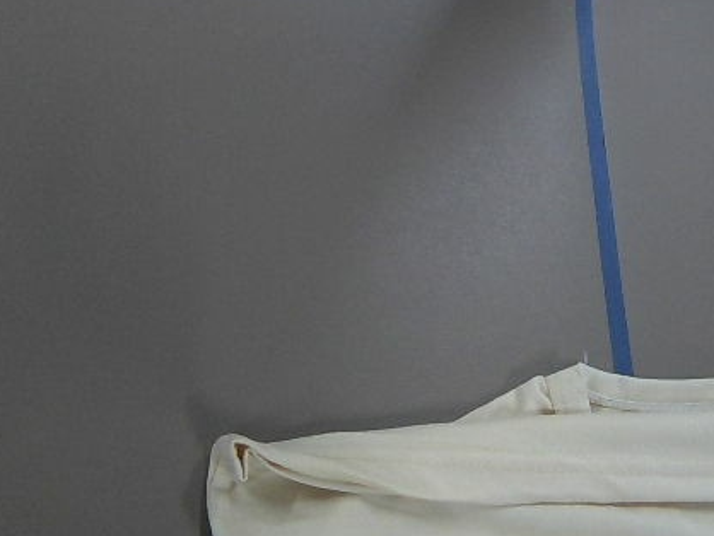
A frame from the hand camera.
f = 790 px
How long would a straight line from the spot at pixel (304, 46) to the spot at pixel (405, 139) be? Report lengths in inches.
~2.5in.

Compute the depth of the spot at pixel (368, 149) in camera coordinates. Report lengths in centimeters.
~36.8cm.

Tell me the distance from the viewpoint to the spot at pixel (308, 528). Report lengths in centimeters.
~30.4cm.

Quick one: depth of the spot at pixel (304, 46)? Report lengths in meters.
~0.378m.

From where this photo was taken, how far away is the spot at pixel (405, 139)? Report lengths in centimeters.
~37.5cm.

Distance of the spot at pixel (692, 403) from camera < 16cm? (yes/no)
No.

